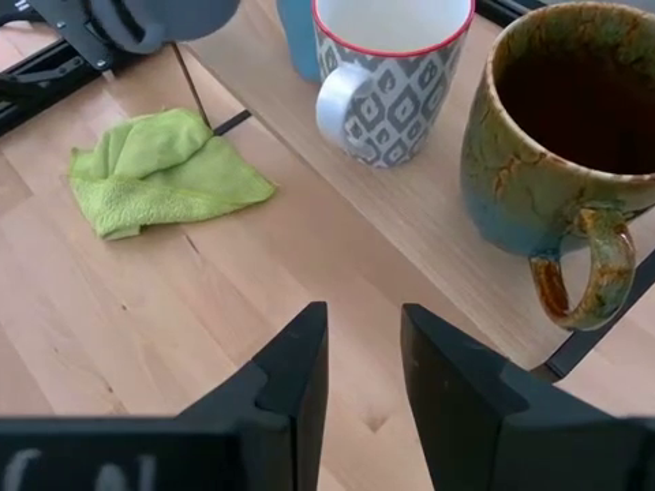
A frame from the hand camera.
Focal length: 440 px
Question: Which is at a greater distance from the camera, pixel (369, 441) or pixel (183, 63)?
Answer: Pixel (183, 63)

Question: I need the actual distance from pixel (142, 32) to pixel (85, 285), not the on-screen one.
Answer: 0.256 m

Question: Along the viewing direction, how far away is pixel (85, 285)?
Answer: 0.437 m

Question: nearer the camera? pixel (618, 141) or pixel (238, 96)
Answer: Pixel (618, 141)

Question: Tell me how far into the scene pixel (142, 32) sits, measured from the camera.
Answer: 0.303 m

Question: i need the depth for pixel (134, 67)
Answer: 0.571 m

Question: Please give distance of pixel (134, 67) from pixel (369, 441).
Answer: 0.527 m

